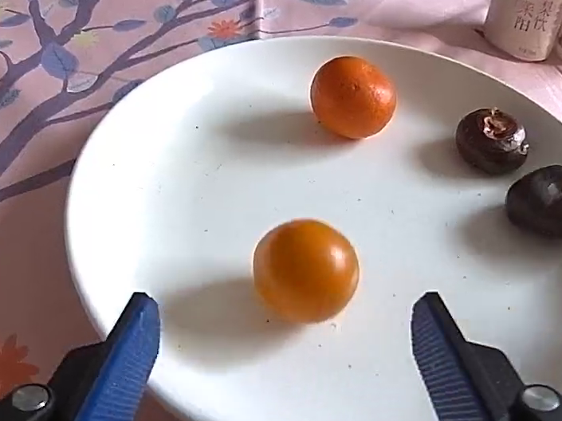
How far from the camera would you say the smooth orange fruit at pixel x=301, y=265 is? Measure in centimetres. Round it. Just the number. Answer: 16
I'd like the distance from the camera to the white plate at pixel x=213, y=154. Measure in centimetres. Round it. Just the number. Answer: 24
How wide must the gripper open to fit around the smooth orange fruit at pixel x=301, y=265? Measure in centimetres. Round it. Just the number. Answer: 4
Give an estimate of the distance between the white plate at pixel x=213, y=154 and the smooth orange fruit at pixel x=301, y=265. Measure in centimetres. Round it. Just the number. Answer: 10
